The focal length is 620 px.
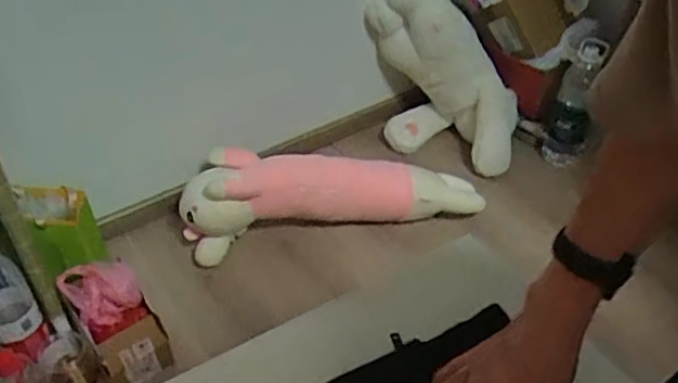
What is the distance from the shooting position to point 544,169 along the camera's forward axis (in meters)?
1.635

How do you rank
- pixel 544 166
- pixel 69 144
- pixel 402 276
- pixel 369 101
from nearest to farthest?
pixel 402 276 < pixel 69 144 < pixel 544 166 < pixel 369 101

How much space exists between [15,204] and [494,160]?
110.9 centimetres

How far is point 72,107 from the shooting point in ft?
3.747

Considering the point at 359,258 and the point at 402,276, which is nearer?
the point at 402,276

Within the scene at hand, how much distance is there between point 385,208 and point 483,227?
0.260m

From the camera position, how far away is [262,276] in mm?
1448

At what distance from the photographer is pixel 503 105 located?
1638 millimetres

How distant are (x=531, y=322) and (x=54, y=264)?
92.0 cm

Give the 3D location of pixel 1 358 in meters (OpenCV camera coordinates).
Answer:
(-0.581, 0.287, 1.072)

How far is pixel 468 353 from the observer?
581 mm

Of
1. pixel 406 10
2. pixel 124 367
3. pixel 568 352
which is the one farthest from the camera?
pixel 406 10

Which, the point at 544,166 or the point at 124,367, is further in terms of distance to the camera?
the point at 544,166

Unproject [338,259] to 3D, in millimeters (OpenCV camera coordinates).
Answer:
(-1, 165, 1508)

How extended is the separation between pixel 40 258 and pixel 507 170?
110.8cm

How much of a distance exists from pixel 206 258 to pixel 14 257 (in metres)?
0.397

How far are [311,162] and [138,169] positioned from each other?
0.389 meters

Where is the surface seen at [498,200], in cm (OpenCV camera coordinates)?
(40.5, 2.2, 158.3)

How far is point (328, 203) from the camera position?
4.741 ft

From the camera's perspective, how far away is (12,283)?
1064mm

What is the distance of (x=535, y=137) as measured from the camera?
166.5 cm

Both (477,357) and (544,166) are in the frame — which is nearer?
(477,357)

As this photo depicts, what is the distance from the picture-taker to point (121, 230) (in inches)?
59.54
